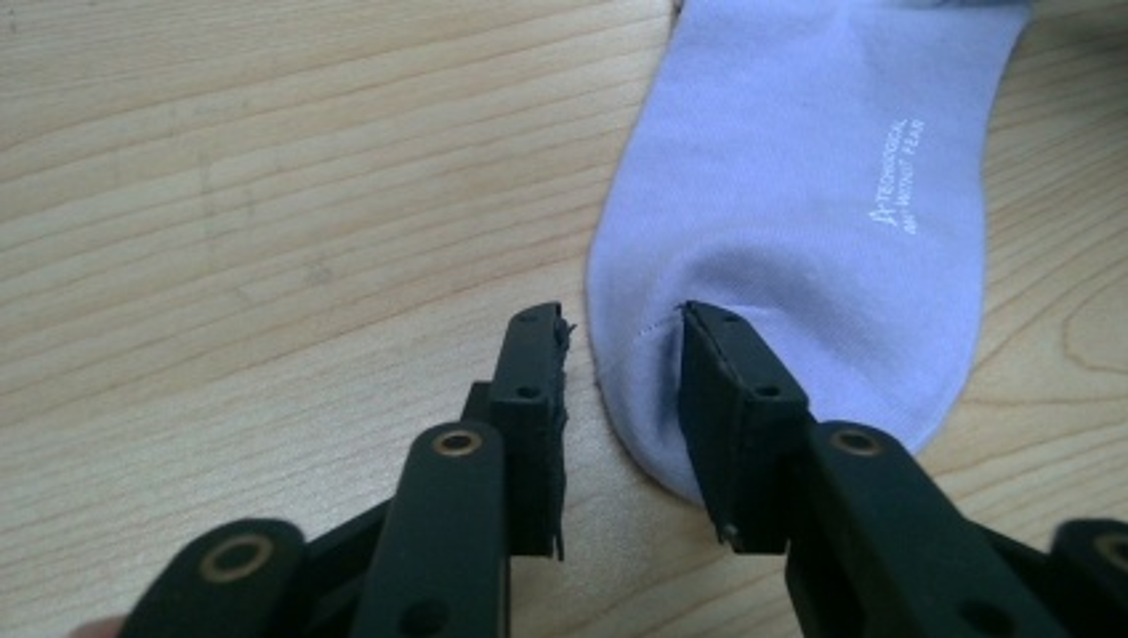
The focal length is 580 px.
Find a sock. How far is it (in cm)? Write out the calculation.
Position in the image: (794, 213)
Opposite edges: (605, 210), (983, 270)
Apparent size = √((983 − 605)² + (270 − 210)²) = 383 px
Physical size ≈ 7.7 cm
Distance = focal length × physical size / apparent size = 580 × 7.7 / 383 = 11.7 cm
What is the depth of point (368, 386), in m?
0.112
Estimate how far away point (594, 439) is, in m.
0.105
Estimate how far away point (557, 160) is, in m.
0.137
